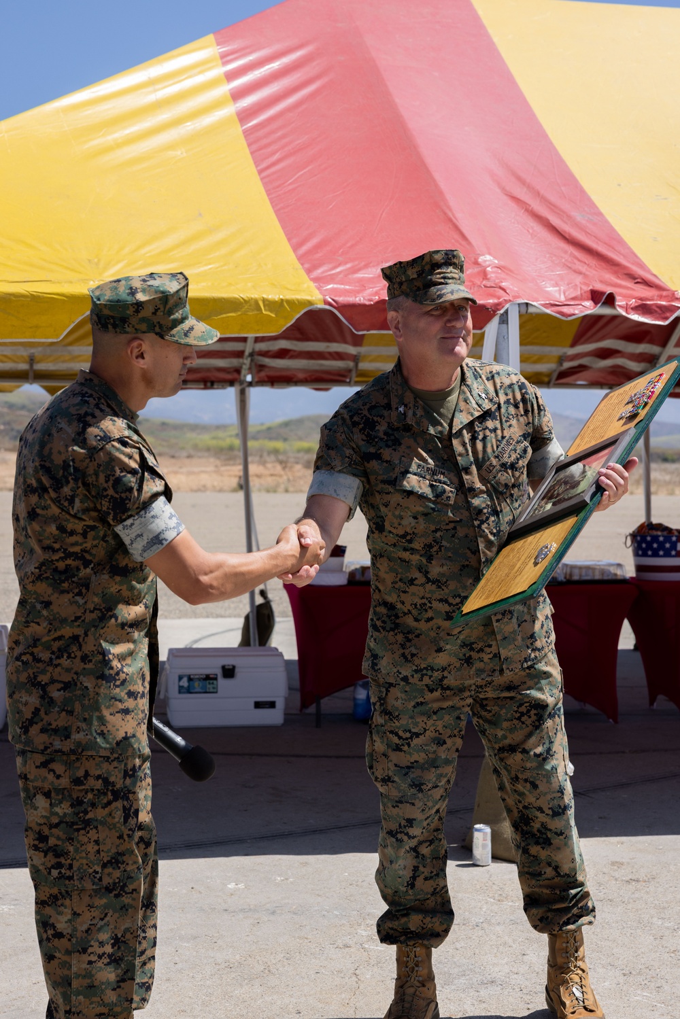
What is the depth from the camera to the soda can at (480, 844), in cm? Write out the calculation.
Edges: (481, 823), (481, 865)
Real size parallel to the image plane ≈ 16.4 cm
Size in pixels = 865 - 823 = 42 px
Focal length ≈ 1040 px
Depth = focal length · real size / size in pixels = 1040 · 16.4 / 42 = 406.1 cm
